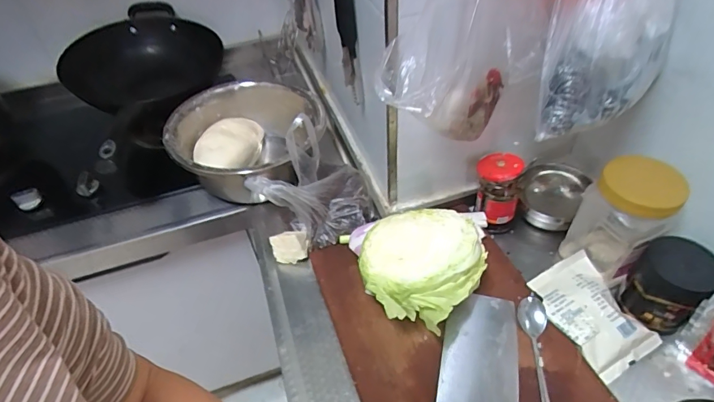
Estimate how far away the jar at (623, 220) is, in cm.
54.5
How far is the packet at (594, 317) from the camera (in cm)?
54.7
